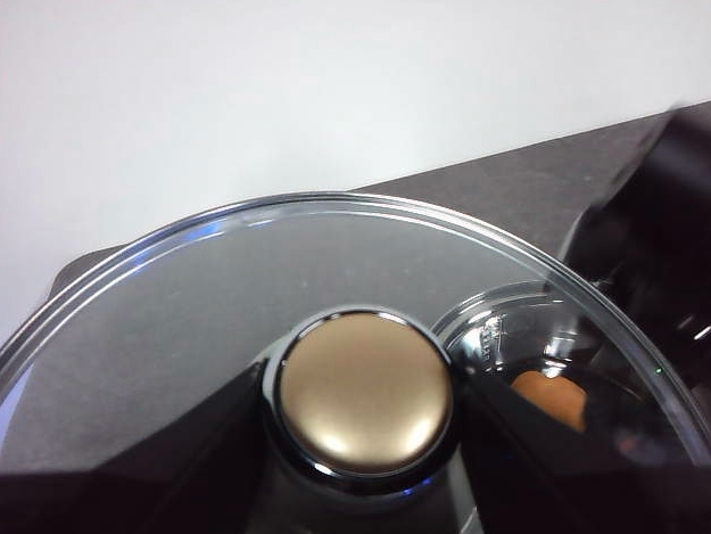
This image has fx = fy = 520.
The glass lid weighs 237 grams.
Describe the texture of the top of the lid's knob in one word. Smooth
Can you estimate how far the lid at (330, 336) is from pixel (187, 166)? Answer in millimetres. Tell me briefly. That's roughly 740 mm.
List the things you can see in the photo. I can see a clear glass lid with a round knob, black gripper fingers, a clear container with an orange-brown item in it, a dark grey surface and a white background.
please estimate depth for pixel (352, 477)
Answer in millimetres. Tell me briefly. Looks like 90 mm.
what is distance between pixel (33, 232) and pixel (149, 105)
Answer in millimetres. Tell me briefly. That's roughly 288 mm.
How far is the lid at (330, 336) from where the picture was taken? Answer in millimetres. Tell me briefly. I'd estimate 109 mm.
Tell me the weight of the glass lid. The glass lid weighs 237 grams.
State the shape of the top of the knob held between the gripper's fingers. Round and slightly domed
